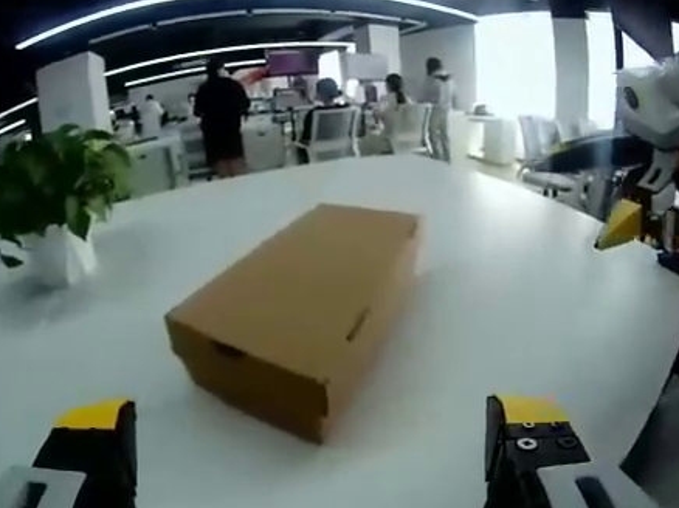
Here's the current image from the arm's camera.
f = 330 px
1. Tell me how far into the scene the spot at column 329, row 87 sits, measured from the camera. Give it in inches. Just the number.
96.1
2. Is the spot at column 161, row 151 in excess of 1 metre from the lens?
yes
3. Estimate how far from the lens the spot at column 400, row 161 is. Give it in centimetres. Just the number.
116.9
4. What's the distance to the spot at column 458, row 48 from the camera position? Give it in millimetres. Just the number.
4846
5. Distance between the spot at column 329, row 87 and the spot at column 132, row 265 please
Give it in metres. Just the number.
2.388
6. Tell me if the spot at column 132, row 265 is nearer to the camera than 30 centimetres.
no
